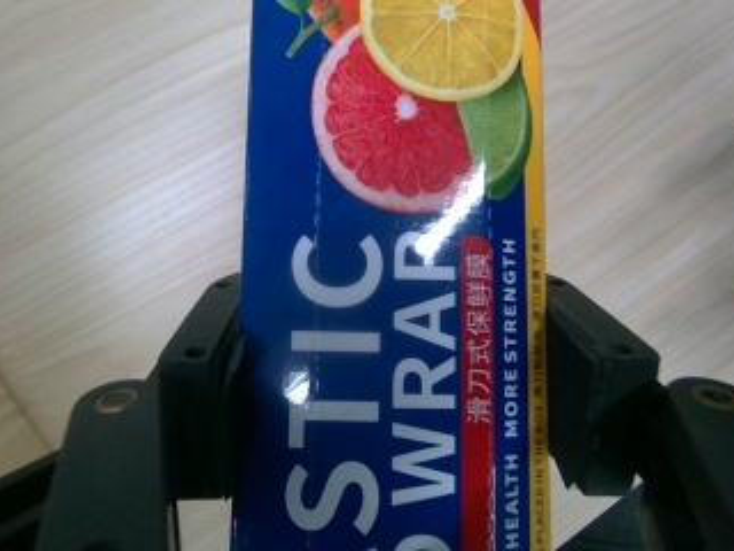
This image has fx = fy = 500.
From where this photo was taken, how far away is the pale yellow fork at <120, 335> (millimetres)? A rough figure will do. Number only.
Can't see any pale yellow fork.

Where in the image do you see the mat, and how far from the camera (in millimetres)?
No mat in this image.

